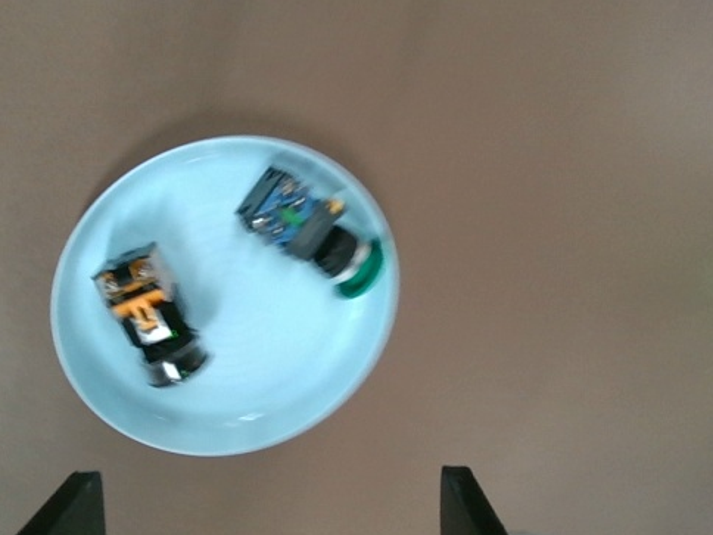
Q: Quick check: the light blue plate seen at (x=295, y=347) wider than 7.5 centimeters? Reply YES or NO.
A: YES
